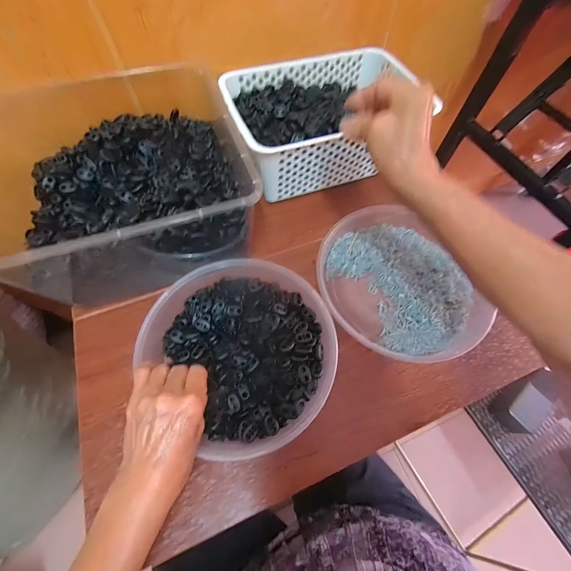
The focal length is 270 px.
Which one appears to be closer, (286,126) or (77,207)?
(77,207)

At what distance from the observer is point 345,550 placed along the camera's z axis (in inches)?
11.10

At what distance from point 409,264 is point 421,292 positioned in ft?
0.16

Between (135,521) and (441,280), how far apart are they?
1.406 feet

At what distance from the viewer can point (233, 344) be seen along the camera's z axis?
1.072ft

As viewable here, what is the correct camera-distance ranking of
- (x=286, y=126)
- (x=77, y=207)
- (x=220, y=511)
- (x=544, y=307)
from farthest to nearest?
1. (x=286, y=126)
2. (x=77, y=207)
3. (x=220, y=511)
4. (x=544, y=307)

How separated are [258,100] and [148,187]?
0.23 meters

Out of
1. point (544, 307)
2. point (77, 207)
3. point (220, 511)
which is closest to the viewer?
point (544, 307)

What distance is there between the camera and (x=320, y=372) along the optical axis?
1.047ft

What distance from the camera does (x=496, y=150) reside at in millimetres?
596

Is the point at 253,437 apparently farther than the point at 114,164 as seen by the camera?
No

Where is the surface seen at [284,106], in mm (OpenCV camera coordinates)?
(-2, -287, 441)

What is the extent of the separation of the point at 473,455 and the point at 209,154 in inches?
38.96

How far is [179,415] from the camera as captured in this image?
0.24 m

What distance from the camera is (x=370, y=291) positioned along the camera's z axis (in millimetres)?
396

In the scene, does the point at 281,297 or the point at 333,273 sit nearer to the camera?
the point at 281,297

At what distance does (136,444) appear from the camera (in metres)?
0.23

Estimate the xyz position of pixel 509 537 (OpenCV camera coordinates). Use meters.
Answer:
(0.557, 0.628, 0.682)

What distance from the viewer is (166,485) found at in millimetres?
224

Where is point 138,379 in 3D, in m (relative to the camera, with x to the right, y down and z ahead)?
(-0.145, 0.093, 0.270)

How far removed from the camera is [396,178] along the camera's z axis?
0.25m

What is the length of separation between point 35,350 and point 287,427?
1.640 feet

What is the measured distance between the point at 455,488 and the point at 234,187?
975 mm
